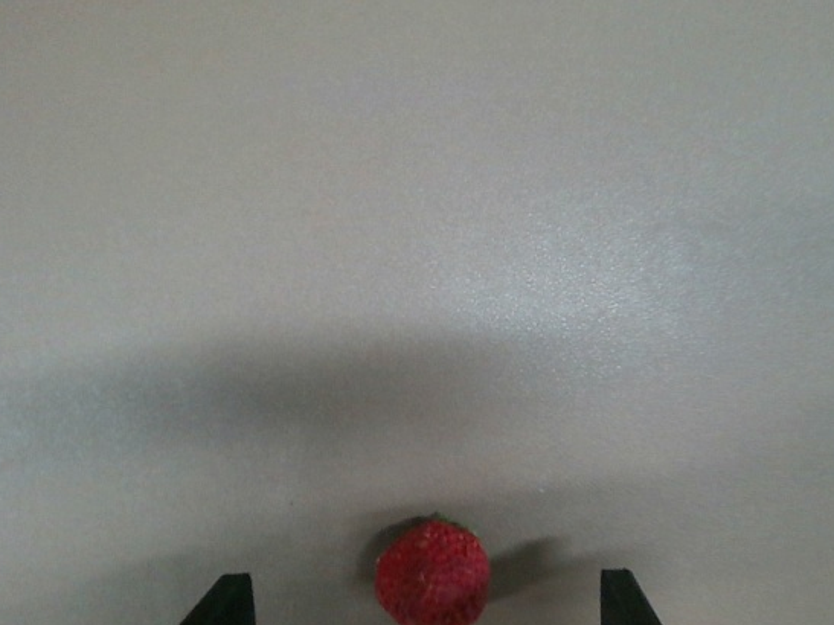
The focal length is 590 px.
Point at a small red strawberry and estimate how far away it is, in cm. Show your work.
Location: (435, 570)
Edges: (396, 620), (476, 539)
Size in pixels = sqrt((476 - 396)^2 + (620 - 539)^2) = 114 px
True size ≈ 3.1 cm
Distance from the camera = focal length * true size / size in pixels = 590 * 3.1 / 114 = 16.0 cm
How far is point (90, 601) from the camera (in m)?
0.17
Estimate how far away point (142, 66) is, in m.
0.17
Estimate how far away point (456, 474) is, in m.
0.17
